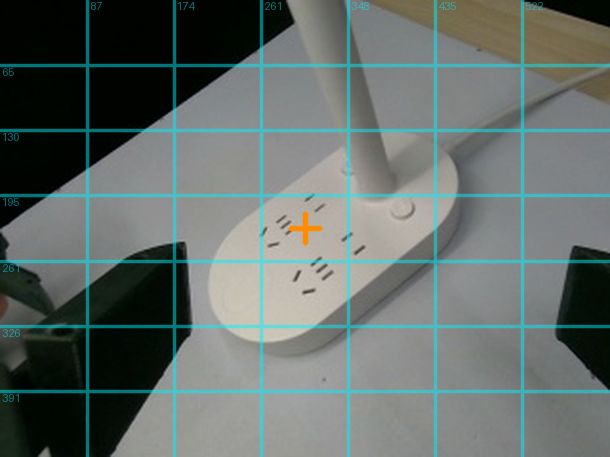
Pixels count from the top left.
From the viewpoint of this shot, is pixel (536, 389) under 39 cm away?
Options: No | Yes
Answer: Yes
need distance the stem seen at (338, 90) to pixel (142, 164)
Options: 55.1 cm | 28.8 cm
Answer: 28.8 cm
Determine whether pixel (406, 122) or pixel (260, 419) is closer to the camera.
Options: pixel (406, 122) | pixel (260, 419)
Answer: pixel (260, 419)
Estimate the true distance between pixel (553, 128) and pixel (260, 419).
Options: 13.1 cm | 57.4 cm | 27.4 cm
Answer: 27.4 cm
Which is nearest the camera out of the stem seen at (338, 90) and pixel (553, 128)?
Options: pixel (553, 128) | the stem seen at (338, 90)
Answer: the stem seen at (338, 90)
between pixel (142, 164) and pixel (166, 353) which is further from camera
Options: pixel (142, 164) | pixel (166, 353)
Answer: pixel (142, 164)
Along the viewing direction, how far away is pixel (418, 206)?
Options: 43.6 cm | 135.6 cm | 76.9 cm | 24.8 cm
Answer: 24.8 cm
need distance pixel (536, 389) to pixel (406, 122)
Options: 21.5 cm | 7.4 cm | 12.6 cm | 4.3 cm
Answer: 21.5 cm
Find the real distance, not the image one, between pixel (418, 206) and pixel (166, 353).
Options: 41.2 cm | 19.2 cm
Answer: 19.2 cm
